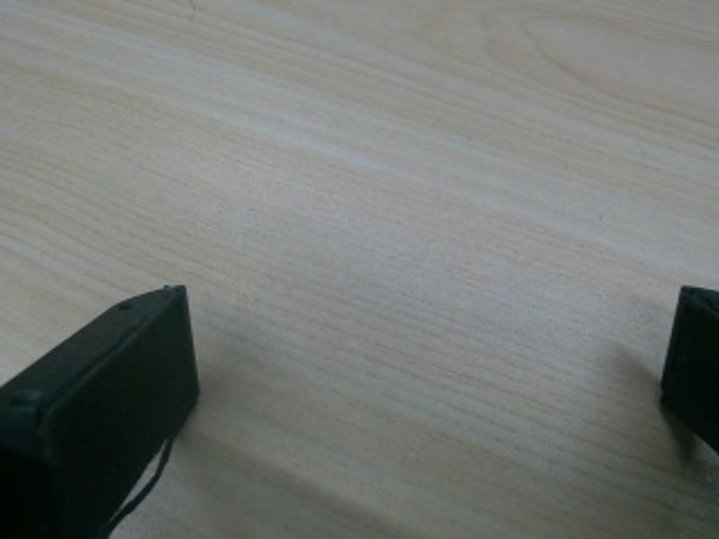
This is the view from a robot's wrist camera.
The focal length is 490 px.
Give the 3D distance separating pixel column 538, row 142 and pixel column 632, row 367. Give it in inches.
2.4
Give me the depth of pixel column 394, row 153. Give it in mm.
124
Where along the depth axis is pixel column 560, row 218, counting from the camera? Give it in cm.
11.3
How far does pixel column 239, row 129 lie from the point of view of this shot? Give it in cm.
13.0
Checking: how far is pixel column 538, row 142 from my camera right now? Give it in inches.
4.9
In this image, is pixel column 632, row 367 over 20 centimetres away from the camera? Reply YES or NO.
NO
